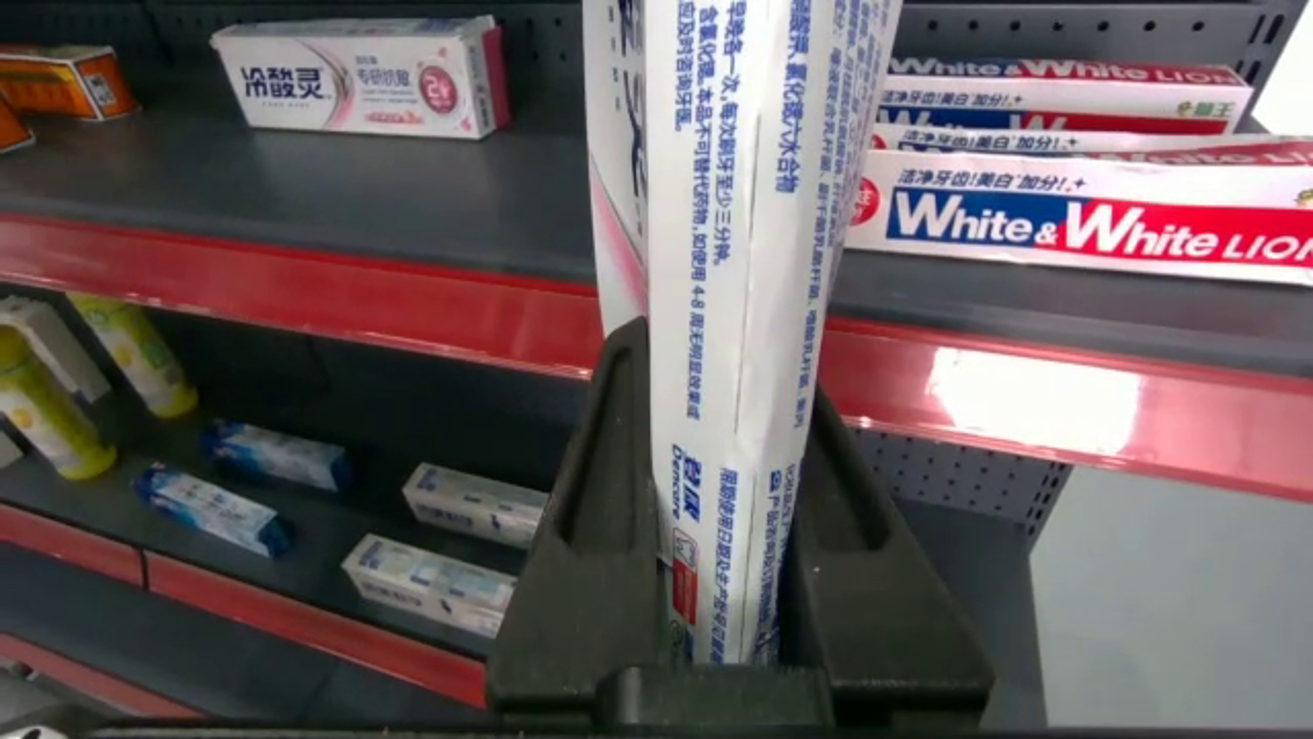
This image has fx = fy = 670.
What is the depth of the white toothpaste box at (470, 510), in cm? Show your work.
Physical span: about 6.2 cm
Edge pixels: (465, 533), (479, 477)
Span in pixels = sqrt((479 - 465)^2 + (533 - 477)^2) = 58 px
Distance = focal length * physical span / span in pixels = 670 * 6.2 / 58 = 71.6 cm
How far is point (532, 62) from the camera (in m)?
0.553
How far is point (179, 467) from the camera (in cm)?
86.8
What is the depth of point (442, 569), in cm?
66.8
